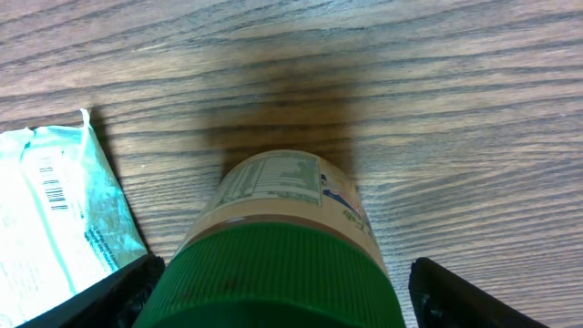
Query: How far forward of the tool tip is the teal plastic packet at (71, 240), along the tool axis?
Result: 2.7 cm.
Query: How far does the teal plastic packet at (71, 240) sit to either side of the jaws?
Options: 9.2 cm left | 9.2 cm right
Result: 9.2 cm left
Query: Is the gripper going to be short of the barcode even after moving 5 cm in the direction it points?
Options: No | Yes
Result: No
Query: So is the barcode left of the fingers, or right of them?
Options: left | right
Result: left
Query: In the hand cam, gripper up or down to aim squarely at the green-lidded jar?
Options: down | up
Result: up
